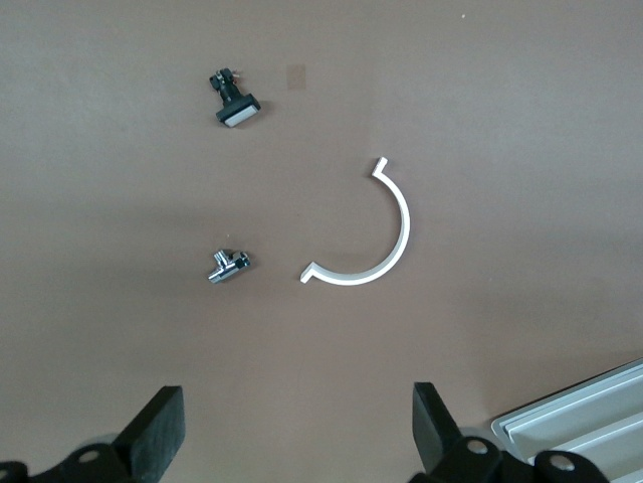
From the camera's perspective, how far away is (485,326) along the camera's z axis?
554mm

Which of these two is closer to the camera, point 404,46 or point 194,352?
point 404,46

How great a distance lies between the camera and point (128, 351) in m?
0.571

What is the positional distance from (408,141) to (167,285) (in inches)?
15.09

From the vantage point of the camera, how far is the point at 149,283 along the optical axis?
54.7cm

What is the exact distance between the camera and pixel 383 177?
0.496 metres

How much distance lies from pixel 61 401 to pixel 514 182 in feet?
2.399

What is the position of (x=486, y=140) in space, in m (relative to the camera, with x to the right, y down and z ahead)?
(0.209, -0.136, 0.499)

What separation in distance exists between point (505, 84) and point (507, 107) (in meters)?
0.028

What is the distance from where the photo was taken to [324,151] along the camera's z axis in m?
0.505

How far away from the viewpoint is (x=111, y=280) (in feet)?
1.795

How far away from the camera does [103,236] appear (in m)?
0.534

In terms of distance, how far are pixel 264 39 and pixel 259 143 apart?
12.4 centimetres

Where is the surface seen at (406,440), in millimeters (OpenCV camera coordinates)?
(126, 299, 597)

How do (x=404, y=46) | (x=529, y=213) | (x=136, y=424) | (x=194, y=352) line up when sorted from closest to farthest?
(x=136, y=424) < (x=404, y=46) < (x=529, y=213) < (x=194, y=352)

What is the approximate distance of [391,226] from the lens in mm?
525

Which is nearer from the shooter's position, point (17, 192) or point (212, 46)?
point (212, 46)

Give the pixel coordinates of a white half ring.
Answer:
[405, 223]
